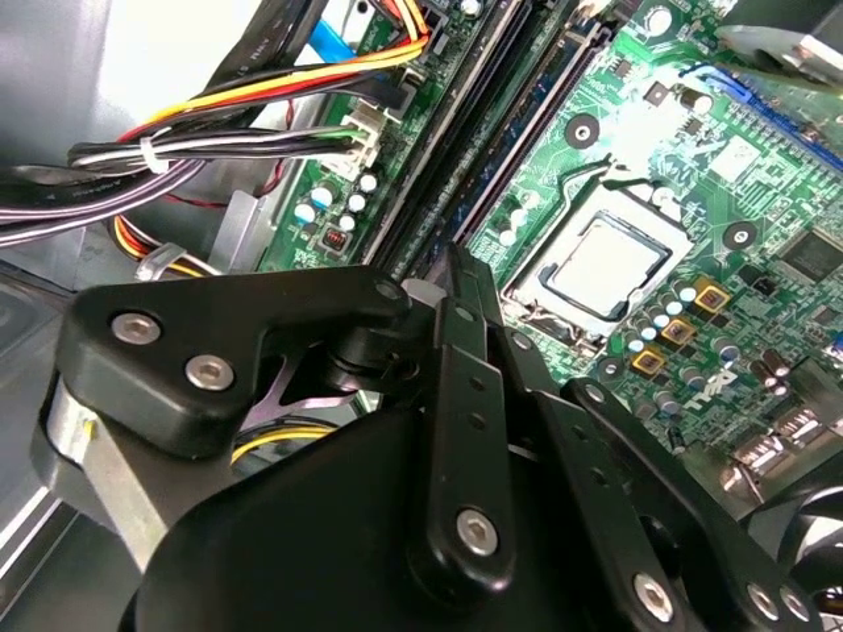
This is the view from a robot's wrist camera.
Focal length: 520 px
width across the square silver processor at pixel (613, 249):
6.5 centimeters
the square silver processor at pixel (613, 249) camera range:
19.9 centimeters
